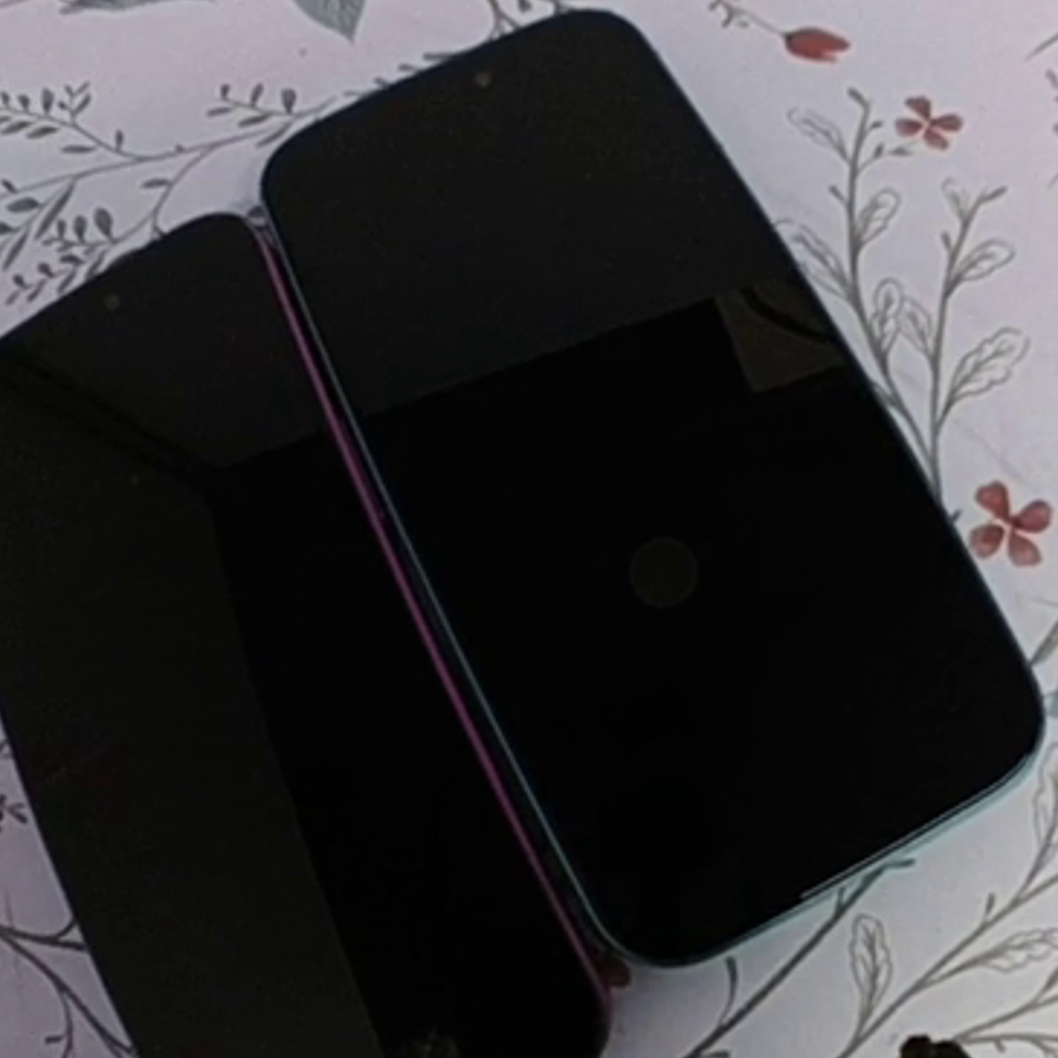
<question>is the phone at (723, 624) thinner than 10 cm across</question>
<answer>yes</answer>
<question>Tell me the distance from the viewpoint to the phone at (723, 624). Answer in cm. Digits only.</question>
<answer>13.5</answer>
